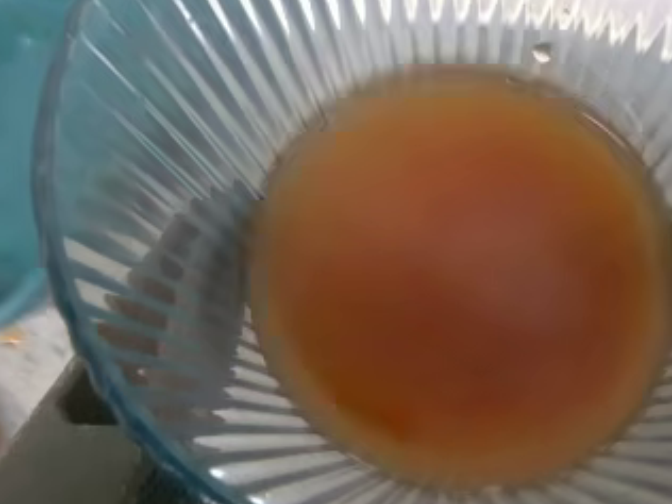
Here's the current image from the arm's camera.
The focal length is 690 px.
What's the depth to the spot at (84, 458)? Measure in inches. 3.1 inches.
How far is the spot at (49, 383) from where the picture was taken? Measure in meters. 0.316 meters.
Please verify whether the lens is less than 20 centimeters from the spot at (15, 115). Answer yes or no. No.
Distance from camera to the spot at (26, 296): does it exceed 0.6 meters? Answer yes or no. No.
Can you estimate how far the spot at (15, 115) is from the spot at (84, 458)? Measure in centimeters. 32.0 centimeters.
